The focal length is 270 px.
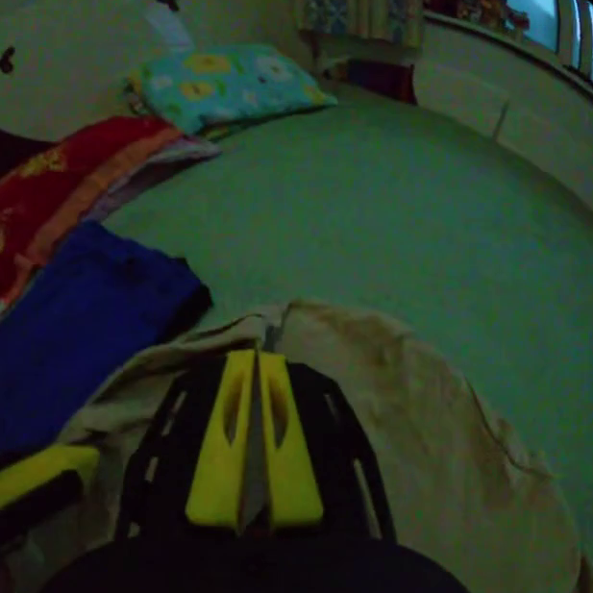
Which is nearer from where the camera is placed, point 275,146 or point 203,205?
point 203,205

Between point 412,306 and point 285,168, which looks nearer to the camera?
point 412,306

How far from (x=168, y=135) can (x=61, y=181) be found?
30.1 centimetres

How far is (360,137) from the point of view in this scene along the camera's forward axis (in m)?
0.784

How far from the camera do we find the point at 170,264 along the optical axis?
343 mm

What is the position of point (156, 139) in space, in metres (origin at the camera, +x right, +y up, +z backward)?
(-0.346, 0.436, -0.611)

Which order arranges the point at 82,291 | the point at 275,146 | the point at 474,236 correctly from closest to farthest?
the point at 82,291, the point at 474,236, the point at 275,146

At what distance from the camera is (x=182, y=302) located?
0.310 metres

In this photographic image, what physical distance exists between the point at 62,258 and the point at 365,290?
1.681ft

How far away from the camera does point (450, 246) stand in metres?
0.453

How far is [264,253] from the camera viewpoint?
0.420 m

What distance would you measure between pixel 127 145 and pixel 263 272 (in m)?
0.556

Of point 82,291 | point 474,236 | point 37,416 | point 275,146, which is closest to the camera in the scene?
point 37,416

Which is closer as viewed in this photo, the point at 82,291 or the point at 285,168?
the point at 82,291

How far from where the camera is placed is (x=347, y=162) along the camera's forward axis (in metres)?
0.648

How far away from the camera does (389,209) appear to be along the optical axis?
1.687ft

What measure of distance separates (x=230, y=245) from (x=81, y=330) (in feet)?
0.850

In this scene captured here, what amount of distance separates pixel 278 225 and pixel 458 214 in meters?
0.388

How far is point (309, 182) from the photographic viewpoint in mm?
573

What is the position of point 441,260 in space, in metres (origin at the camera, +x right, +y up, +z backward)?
(0.241, 0.069, -0.425)

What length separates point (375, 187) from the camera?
22.32 inches

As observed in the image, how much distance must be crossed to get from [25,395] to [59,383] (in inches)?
2.41

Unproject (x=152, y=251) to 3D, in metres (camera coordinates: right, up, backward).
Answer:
(-0.206, 0.075, -0.363)
